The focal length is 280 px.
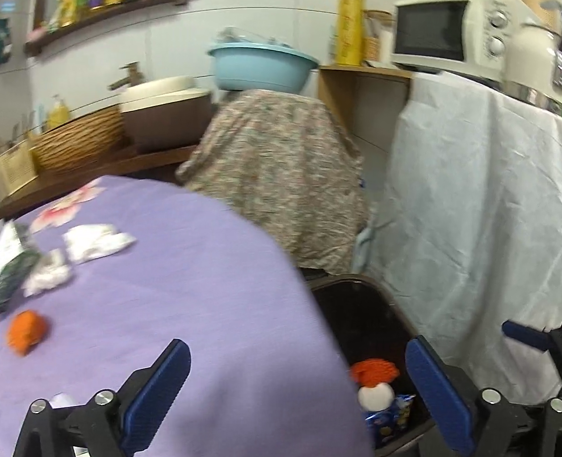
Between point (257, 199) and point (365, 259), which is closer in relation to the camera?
point (257, 199)

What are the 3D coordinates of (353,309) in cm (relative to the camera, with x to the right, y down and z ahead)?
(13.9, 15.4, 49.8)

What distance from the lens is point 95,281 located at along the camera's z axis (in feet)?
0.790

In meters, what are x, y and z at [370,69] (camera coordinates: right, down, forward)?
(0.254, -0.485, 0.697)

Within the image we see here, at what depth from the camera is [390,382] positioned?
16.29 inches

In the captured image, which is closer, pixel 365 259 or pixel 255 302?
pixel 255 302

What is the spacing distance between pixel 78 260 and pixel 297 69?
71.4 centimetres

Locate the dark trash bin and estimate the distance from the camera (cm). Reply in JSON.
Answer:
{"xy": [391, 316], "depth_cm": 41.6}

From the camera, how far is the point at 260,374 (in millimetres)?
167

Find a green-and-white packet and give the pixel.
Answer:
(2, 271)

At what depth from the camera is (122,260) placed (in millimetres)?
265

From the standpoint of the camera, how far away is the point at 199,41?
2.837 ft

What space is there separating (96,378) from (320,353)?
0.178m

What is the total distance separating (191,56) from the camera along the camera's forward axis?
891 mm

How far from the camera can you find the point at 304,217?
82.8cm

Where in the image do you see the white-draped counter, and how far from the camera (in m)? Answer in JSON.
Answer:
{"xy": [498, 213], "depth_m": 0.353}

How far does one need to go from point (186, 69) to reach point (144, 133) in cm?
50.4

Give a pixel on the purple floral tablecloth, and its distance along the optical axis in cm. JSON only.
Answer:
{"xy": [190, 285], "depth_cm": 23.5}

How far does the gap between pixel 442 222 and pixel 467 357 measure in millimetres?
284

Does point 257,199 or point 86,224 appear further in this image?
point 257,199

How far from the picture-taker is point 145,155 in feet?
2.088
